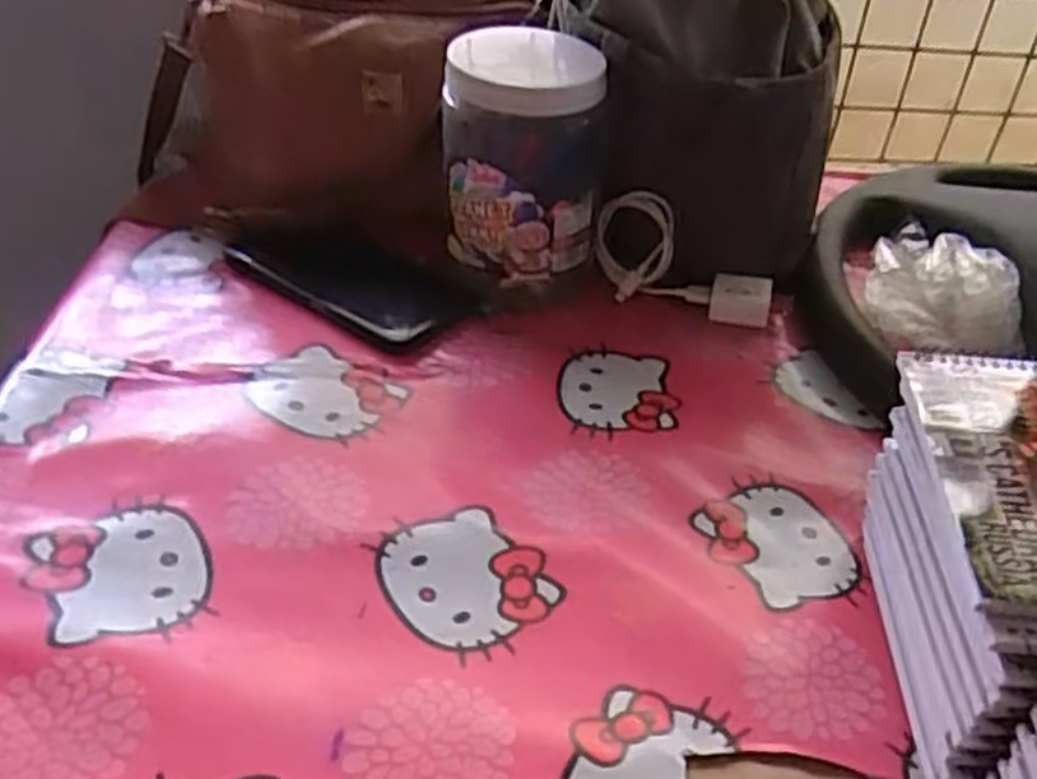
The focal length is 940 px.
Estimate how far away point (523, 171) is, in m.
0.58
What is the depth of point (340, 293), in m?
0.62
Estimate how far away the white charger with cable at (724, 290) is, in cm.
65.2
